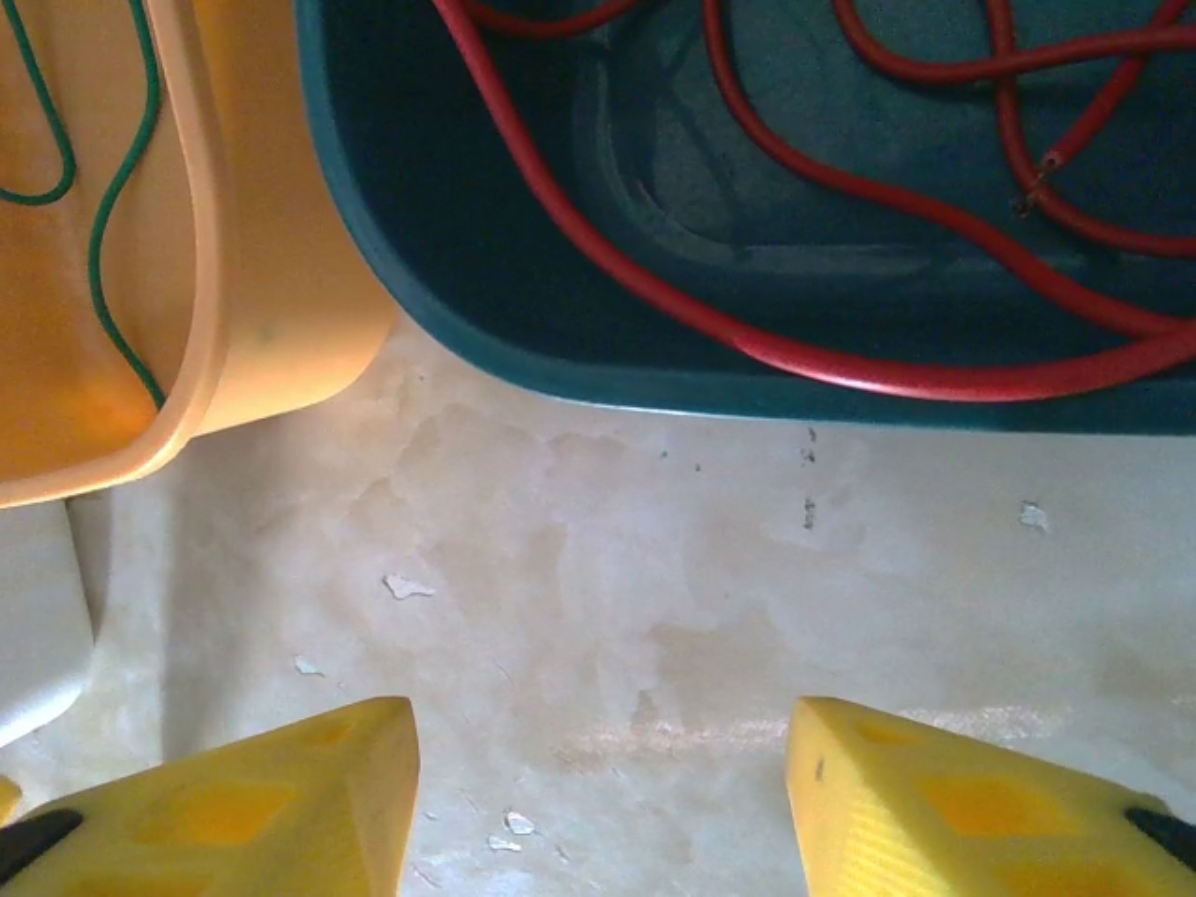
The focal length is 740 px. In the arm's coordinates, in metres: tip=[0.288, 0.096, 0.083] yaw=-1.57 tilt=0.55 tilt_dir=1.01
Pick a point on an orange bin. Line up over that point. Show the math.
Orange bin: pixel (243, 290)
Going straight down, the gripper lands at: (757, 569)
Error right in the image: about -0.074 m
Error up in the image: about 0.058 m
Image right, in the arm's axes = (cos(yaw), sin(yaw)) = (cos(-1.57), sin(-1.57)) = (0.001, -1.000)
Image up, in the arm's axes = (-sin(yaw), cos(yaw)) = (1.000, 0.001)
Move = error right * image right + error up * image up = -0.074 * (0.001, -1.000) + 0.058 * (1.000, 0.001) = (0.058, 0.074) m
New position = tip + move = (0.288, 0.096) + (0.058, 0.074) = (0.346, 0.170) m
Distance to move = sqrt(0.058^2 + 0.074^2) = 0.094 m
Already lined up (within 0.02 m)? 0.094 >= 0.02, so no
